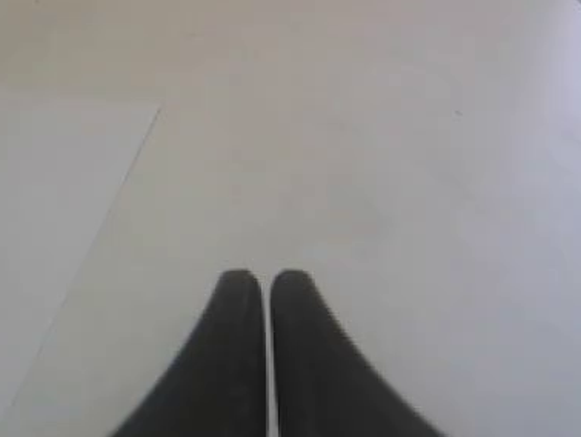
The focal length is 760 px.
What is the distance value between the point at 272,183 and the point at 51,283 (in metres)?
0.116

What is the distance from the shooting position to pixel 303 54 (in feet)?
1.541

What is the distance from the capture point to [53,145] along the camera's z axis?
0.397m

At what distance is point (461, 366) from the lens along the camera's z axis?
298 millimetres

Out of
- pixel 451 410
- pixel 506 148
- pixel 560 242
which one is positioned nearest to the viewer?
pixel 451 410

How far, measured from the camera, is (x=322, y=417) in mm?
78

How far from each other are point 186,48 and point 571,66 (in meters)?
0.236

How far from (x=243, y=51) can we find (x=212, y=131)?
0.087m

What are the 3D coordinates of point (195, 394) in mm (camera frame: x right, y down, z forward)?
(-10, 19, 83)

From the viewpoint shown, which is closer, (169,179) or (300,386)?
(300,386)

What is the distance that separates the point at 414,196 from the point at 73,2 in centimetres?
29.4

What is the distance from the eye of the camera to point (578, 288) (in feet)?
1.076

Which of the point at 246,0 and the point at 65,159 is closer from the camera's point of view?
the point at 65,159

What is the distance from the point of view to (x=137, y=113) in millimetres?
421

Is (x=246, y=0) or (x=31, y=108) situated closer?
(x=31, y=108)

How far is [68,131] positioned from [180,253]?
11.7 cm

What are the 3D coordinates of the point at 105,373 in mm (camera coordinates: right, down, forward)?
(-70, 58, 293)

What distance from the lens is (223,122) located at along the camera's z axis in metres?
0.416

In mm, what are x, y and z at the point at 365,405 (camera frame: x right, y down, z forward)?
(7, 19, 81)

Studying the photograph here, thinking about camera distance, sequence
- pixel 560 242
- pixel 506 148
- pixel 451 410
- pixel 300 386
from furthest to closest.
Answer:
pixel 506 148, pixel 560 242, pixel 451 410, pixel 300 386

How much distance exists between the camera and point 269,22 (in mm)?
499

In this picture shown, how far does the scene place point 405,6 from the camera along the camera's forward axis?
0.518m

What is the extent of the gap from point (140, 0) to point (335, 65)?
159mm
